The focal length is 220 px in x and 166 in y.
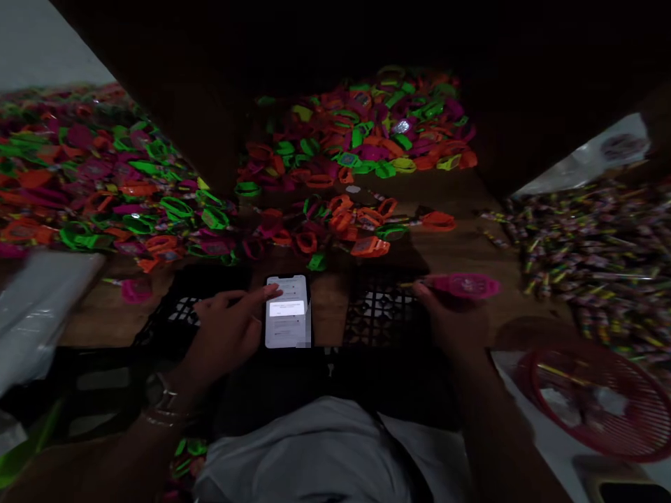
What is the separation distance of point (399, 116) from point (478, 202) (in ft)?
0.99

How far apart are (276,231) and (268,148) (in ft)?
0.84

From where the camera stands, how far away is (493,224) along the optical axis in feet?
1.49

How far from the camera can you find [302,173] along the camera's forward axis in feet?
1.54

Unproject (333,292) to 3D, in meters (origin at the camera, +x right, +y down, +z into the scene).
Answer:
(-0.005, 0.091, 0.365)

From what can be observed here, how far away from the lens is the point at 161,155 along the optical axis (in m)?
0.39

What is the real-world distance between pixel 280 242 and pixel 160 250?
0.21 metres

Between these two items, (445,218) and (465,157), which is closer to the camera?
(445,218)

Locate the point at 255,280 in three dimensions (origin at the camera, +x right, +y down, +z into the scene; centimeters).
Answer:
(-13.7, 6.6, 36.0)

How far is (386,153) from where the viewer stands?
1.617 ft

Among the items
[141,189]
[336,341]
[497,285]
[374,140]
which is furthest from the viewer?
[374,140]

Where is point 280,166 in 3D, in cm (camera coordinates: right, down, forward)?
(-12.3, -24.7, 47.1)

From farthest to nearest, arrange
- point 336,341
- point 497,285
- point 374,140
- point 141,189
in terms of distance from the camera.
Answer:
point 374,140 → point 141,189 → point 336,341 → point 497,285

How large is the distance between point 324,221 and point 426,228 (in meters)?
0.19

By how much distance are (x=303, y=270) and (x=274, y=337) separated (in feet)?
0.49

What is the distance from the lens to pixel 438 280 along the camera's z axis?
26.9cm

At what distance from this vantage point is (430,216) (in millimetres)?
445

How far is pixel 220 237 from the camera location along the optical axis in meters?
0.38

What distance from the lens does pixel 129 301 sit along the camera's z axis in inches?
13.01

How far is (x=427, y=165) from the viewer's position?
0.53 meters

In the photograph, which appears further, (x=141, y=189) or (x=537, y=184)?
(x=537, y=184)

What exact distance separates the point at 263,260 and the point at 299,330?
167 mm

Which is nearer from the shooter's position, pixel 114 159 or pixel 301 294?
pixel 301 294
